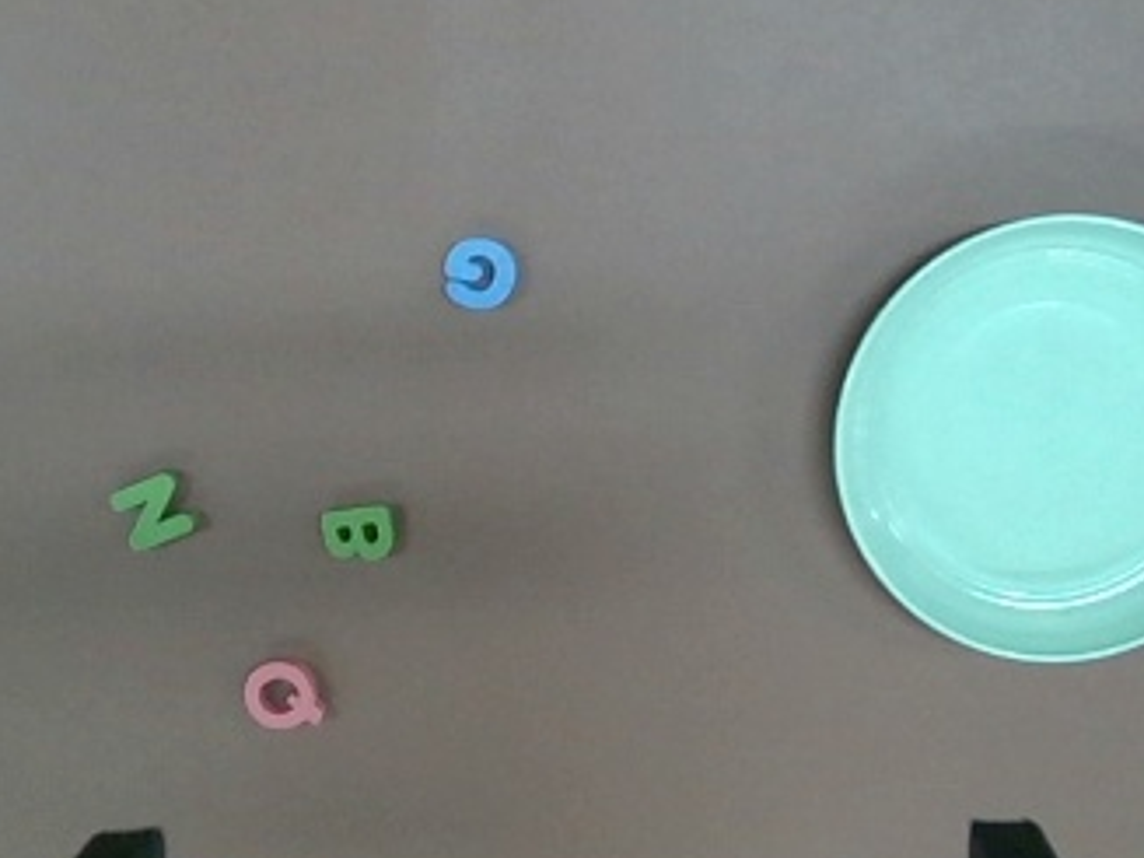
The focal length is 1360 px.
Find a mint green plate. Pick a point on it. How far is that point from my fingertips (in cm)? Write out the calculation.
Where the fingertips would meet: pixel (569, 849), depth: about 16.4 cm
Mint green plate: pixel (1065, 400), depth: about 60.1 cm
Ahead = object depth - fingertip depth = 60.1 - 16.4 = 43.7 cm
Right of the fingertips: about 19.1 cm
Down from the fingertips: about -4.0 cm
Straight-line distance = sqrt(ahead^2 + right^2 + down^2) = sqrt(43.7^2 + 19.1^2 + (-4.0)^2) = 47.9 cm
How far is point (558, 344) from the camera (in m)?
0.604
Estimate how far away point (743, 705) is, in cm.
62.8
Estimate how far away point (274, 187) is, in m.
0.595
